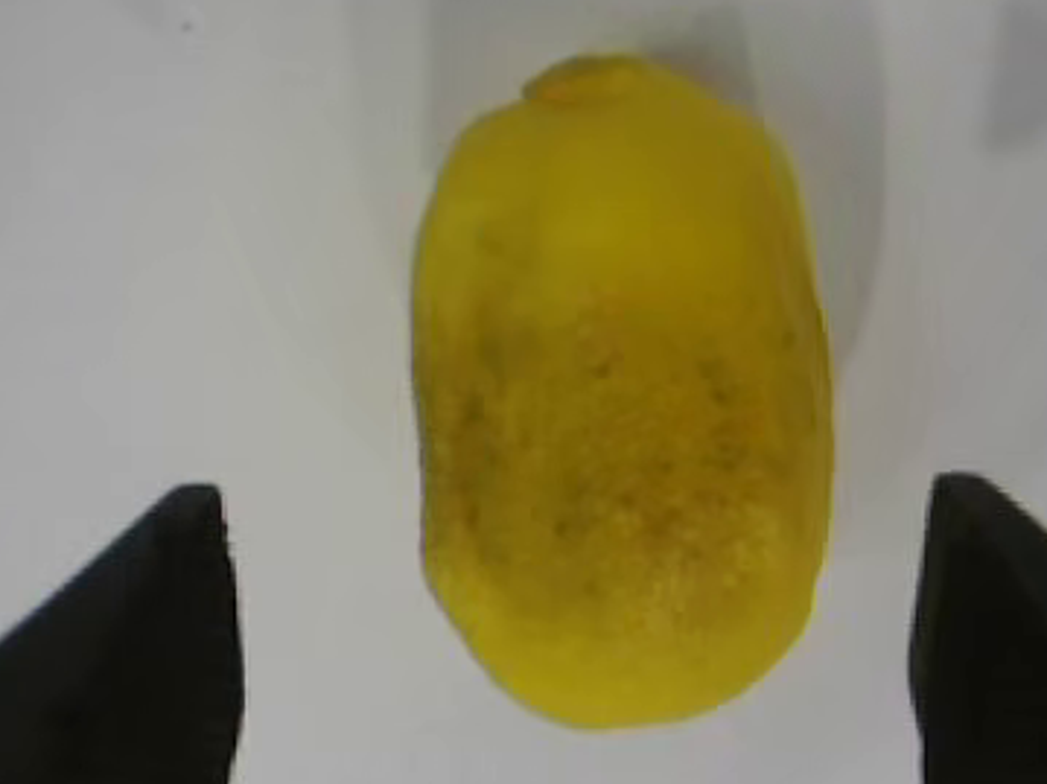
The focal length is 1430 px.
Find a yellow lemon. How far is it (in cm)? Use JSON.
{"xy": [622, 392], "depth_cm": 12.5}
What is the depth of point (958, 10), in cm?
15.9
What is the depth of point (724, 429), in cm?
12.5
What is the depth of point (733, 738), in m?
0.178
